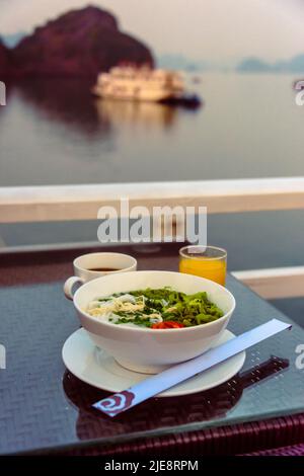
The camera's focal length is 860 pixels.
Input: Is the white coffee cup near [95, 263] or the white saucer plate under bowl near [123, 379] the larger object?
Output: The white saucer plate under bowl.
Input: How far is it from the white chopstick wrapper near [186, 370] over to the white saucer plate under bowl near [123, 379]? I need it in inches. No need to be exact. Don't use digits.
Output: Three inches.
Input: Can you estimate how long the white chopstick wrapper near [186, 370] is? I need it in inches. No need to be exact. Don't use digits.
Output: Nine inches.
